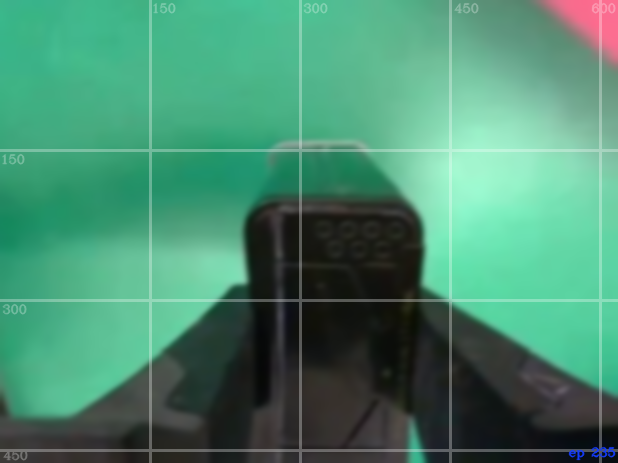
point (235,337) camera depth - 8 cm
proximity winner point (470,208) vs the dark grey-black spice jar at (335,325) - the dark grey-black spice jar at (335,325)
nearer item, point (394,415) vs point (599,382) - point (394,415)
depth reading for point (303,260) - 9 cm
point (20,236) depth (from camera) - 21 cm
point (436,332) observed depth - 8 cm
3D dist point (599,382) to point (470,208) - 11 cm
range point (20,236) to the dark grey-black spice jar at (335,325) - 17 cm
